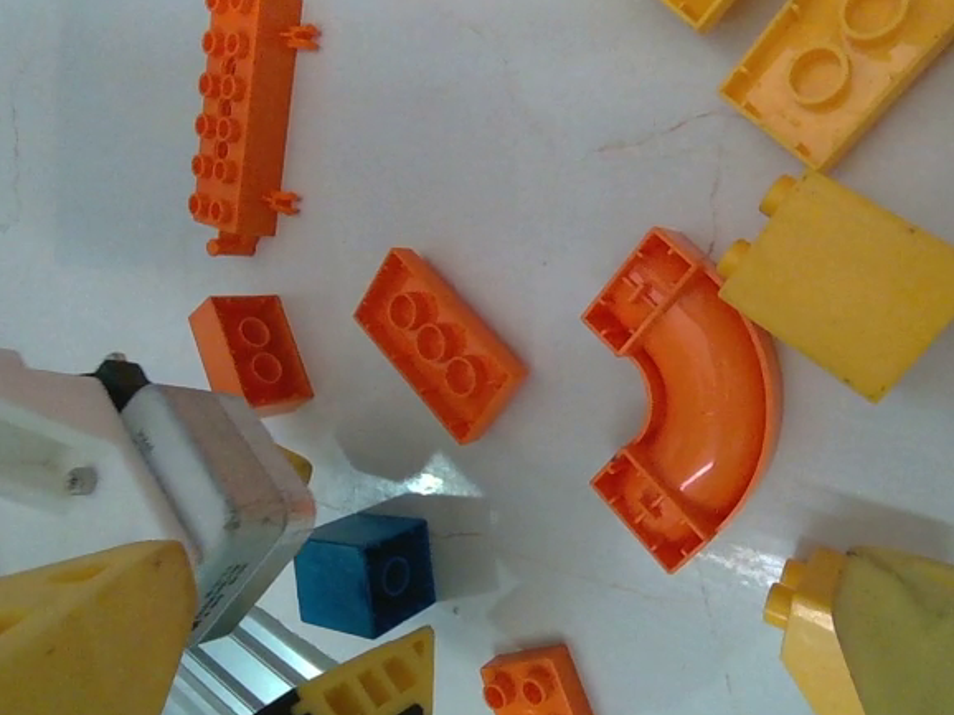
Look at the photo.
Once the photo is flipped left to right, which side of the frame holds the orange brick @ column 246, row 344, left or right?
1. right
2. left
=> 1. right
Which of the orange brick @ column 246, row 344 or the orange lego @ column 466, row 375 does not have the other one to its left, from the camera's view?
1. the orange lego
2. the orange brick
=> 2. the orange brick
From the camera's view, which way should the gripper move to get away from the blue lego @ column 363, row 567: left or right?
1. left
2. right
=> 2. right
